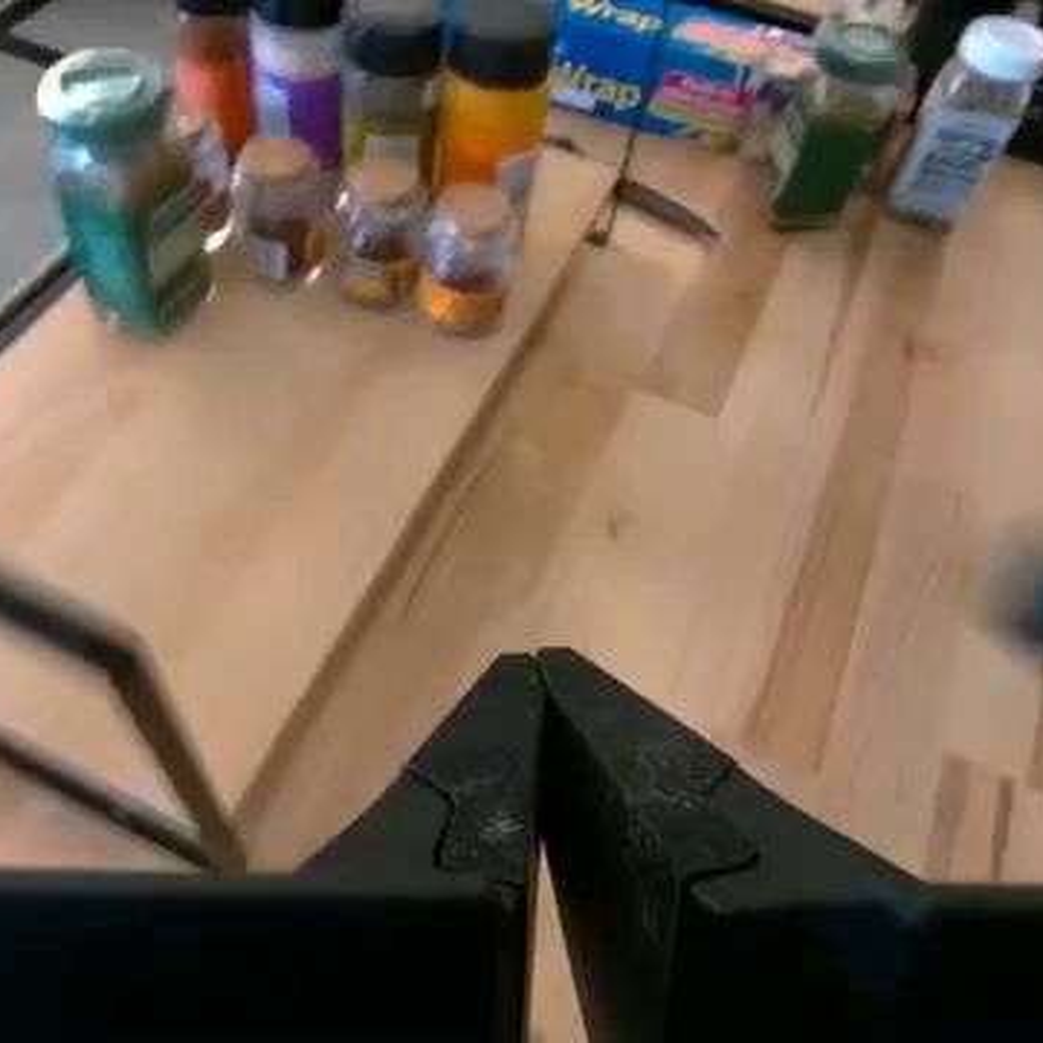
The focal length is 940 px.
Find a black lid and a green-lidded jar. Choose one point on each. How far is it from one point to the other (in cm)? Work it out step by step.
Black lid: at (499, 70), depth: about 38.1 cm
Green-lidded jar: at (131, 192), depth: about 35.3 cm
Gap across the image: about 15.3 cm
Depth gap = 38.1 - 35.3 = 2.8 cm
Straight-line distance = sqrt(gap across the image^2 + depth gap^2) = sqrt(15.3^2 + 2.8^2) = 15.6 cm
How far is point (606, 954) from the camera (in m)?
0.08
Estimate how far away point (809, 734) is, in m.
0.38
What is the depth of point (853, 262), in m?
0.55
